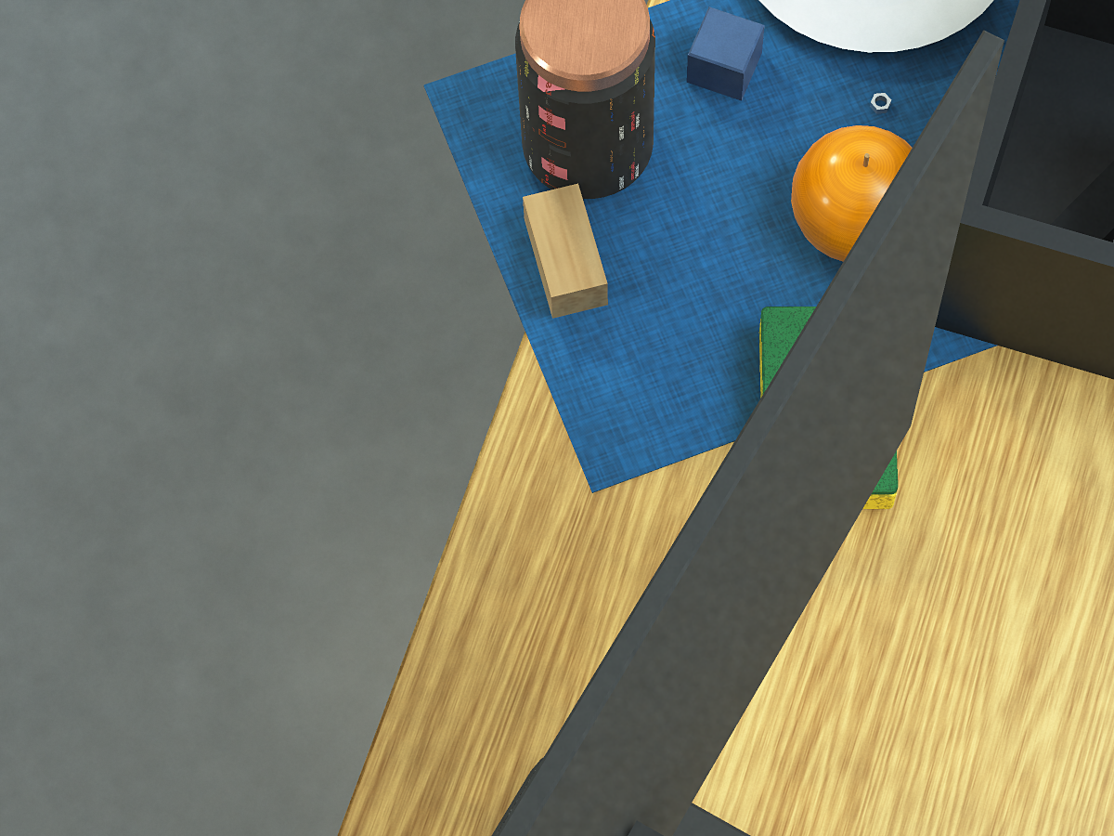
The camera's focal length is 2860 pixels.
Question: depth of the nut at (880, 97)
[metres] Round it. Tell me briefly.
Answer: Roughly 1.5 m from the viewpoint.

Question: How far is the block at (565, 251) to the jar at (586, 92) (metres)? Round it. Tell me briefly.
Answer: Estimated: 0.1 m.

Question: which of pixel (221, 127) and pixel (823, 150) does the camera see from farther away
Answer in a sentence.
Answer: Pixel (221, 127) lies farther out.

